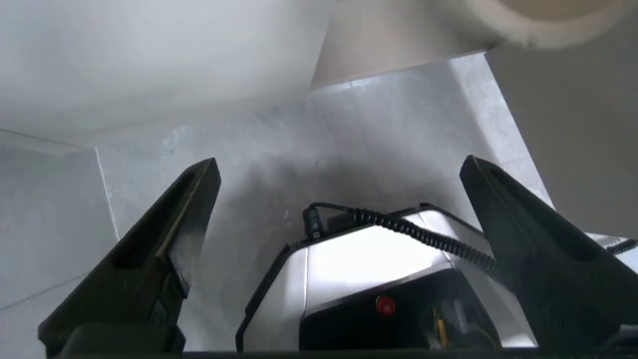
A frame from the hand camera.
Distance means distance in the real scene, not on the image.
the spot at pixel [397, 286]–the spot at pixel [421, 42] distance ... 43.5 cm
closest between the spot at pixel [493, 312] and the spot at pixel [392, 132] ... the spot at pixel [493, 312]
distance between the spot at pixel [261, 166] and the spot at pixel [263, 34] ... 38.2 cm
depth to the spot at pixel [20, 340] ... 39.0 cm
3D distance between the spot at pixel [392, 132] and the spot at pixel [493, 312] ... 41.0 cm
the spot at pixel [421, 42] vs the spot at pixel [261, 166] nearer camera ... the spot at pixel [421, 42]
